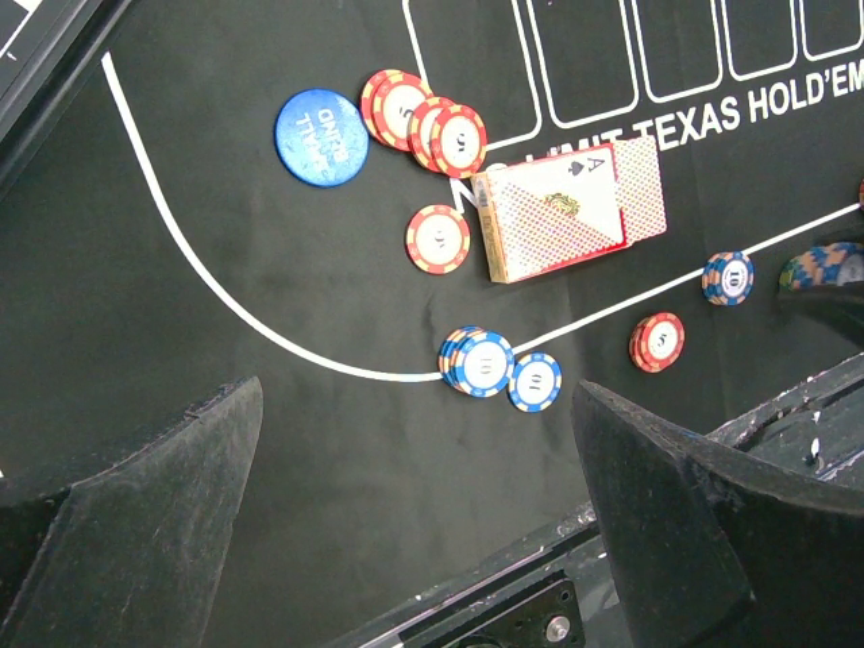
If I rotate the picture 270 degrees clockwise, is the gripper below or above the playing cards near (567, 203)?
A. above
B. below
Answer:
B
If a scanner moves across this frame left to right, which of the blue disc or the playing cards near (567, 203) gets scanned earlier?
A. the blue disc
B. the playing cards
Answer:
A
